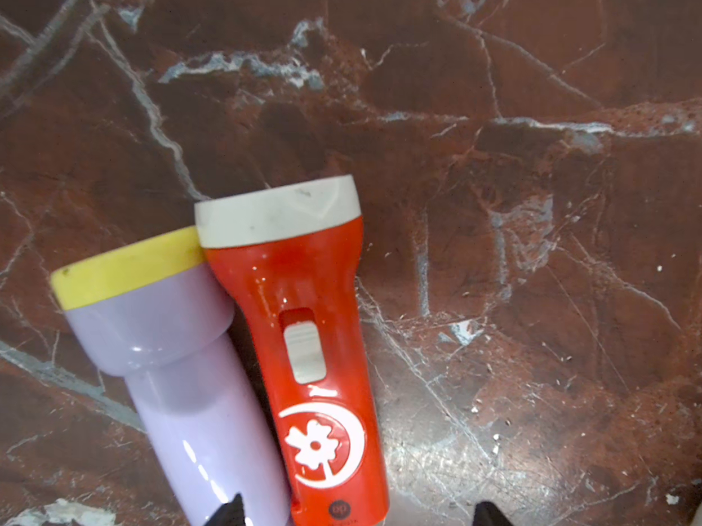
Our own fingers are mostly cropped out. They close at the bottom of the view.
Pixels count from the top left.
Expressed in the hand's own frame, the displacement to the emblem red flashlight seen at [283, 240] is 0.02 metres to the left, 0.06 metres up and 0.03 metres forward.
